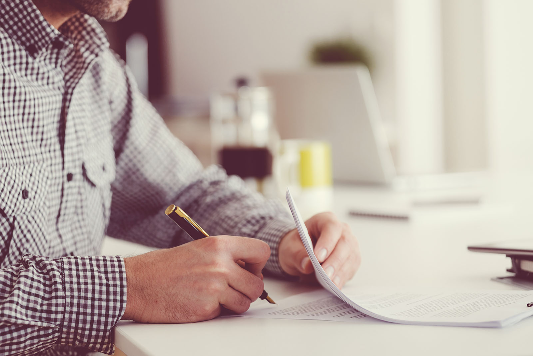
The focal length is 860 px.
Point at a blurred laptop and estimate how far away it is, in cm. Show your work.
Pixel: (349, 127)
Edges: (266, 71), (474, 201)
Apparent size = √((474 − 266)² + (201 − 71)²) = 245 px
True size ≈ 41.2 cm
Depth = focal length × true size / apparent size = 860 × 41.2 / 245 = 144.6 cm
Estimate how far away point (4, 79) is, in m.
0.865
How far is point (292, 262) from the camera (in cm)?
82.0
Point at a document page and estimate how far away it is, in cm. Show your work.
Pixel: (307, 308)
Edges: (239, 315), (364, 314)
Apparent size = √((364 − 239)² + (315 − 314)²) = 125 px
True size ≈ 10.8 cm
Depth = focal length × true size / apparent size = 860 × 10.8 / 125 = 74.3 cm
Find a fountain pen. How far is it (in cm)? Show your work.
Pixel: (197, 233)
Edges: (168, 207), (274, 303)
Apparent size = √((274 − 168)² + (303 − 207)²) = 143 px
True size ≈ 12.2 cm
Depth = focal length × true size / apparent size = 860 × 12.2 / 143 = 73.4 cm
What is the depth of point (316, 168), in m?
1.321
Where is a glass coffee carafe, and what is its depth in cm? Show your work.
Pixel: (244, 133)
Edges: (237, 81), (257, 190)
Apparent size = √((257 − 237)² + (190 − 81)²) = 111 px
True size ≈ 19.1 cm
Depth = focal length × true size / apparent size = 860 × 19.1 / 111 = 148.0 cm
